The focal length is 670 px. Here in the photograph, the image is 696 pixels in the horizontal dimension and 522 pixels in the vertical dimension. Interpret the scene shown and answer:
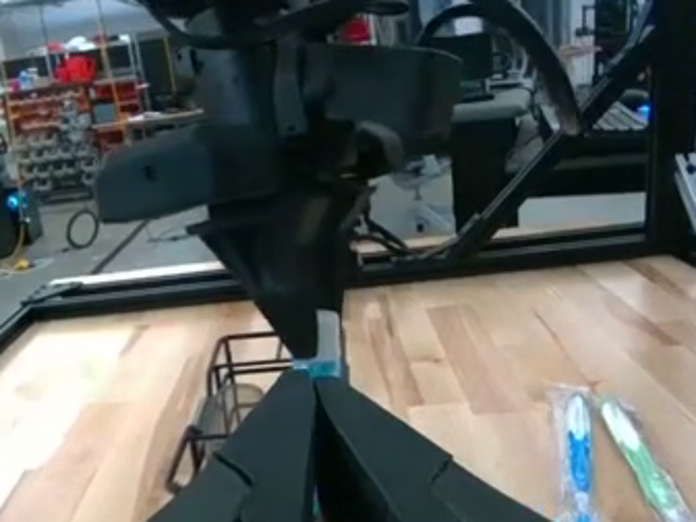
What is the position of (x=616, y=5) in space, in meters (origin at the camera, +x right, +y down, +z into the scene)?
(1.460, -1.414, 3.993)

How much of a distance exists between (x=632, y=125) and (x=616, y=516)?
1.971ft

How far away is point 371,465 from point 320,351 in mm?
242

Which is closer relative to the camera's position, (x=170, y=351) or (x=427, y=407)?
(x=427, y=407)

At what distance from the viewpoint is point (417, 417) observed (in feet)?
1.681

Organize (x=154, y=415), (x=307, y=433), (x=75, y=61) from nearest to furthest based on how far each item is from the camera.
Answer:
1. (x=307, y=433)
2. (x=154, y=415)
3. (x=75, y=61)

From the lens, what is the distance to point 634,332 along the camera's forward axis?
2.058ft

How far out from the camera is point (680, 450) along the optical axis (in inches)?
17.61

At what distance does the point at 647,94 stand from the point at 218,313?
20.76 inches

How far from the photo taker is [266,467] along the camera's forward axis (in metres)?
0.071

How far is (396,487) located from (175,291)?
79.3cm

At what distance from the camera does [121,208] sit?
0.244 metres

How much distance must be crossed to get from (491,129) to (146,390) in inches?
26.12

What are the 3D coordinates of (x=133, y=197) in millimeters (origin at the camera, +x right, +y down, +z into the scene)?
(-80, -24, 242)

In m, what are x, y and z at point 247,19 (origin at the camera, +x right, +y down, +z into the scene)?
(-0.039, -0.093, 0.258)

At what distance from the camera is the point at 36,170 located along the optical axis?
4.213 m

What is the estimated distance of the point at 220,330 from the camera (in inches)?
28.61

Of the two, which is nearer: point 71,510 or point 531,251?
point 71,510

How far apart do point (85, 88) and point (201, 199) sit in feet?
14.493

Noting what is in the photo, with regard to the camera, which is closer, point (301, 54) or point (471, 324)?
point (301, 54)

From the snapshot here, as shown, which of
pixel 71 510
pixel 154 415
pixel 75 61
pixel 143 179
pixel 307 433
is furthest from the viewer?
pixel 75 61

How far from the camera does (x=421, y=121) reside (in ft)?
0.937

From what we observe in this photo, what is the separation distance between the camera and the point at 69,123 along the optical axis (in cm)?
420.1
